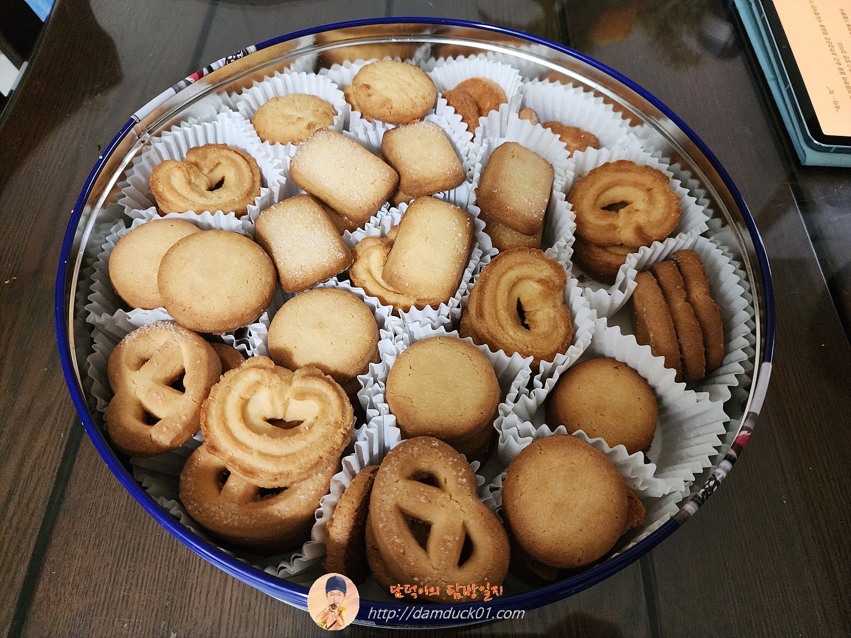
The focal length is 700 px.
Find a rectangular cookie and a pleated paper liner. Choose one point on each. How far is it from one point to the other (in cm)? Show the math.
Rectangular cookie: at (343, 174), depth ≈ 28.9 cm
Pleated paper liner: at (671, 433), depth ≈ 26.9 cm
Difference across the image ≈ 16.4 cm
Depth difference = 28.9 - 26.9 = 2.0 cm
Distance = √(difference across the image² + depth difference²) = √(16.4² + 2.0²) = 16.5 cm
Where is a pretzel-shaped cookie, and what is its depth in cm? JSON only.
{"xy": [437, 513], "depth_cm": 21.6}
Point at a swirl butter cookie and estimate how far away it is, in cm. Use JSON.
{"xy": [207, 181], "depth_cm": 29.7}
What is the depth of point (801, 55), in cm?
33.1
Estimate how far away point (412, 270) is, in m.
0.272
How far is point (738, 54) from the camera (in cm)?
35.9
